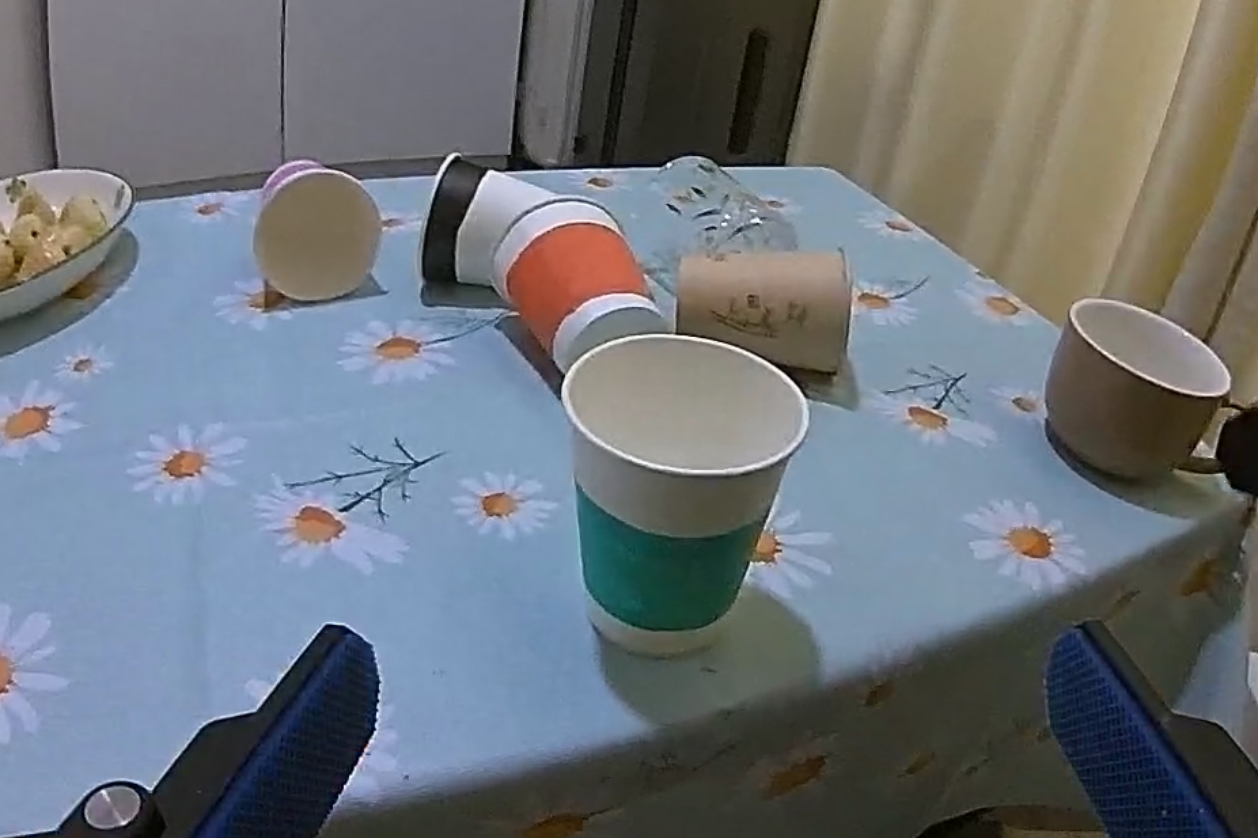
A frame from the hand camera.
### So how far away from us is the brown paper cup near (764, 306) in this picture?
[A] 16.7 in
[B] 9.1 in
A

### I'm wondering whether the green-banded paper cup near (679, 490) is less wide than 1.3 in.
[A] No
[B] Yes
A

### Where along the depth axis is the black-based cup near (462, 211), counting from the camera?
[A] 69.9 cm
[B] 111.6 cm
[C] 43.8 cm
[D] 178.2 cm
C

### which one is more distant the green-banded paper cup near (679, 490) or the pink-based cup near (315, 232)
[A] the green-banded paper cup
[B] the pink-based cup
B

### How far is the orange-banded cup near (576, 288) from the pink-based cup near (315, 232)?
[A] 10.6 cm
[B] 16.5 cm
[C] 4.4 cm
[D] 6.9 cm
B

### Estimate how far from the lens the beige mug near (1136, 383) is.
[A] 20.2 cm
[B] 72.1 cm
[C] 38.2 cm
C

